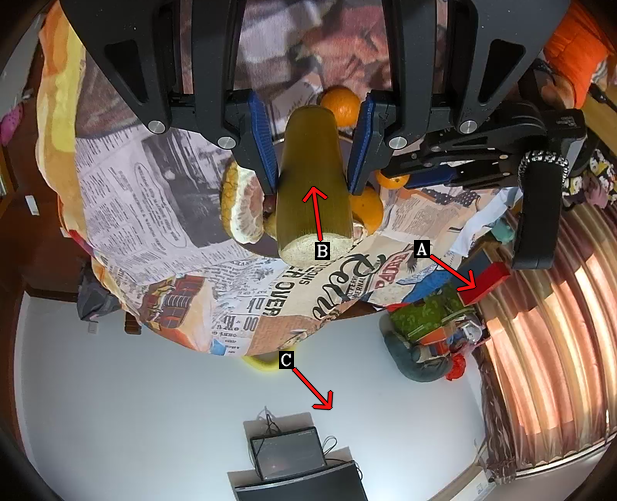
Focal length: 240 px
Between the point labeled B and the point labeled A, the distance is 121.0 cm.
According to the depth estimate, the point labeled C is 125.8 cm from the camera.
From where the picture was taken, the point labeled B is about 10.7 cm away.
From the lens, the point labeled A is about 99.2 cm away.
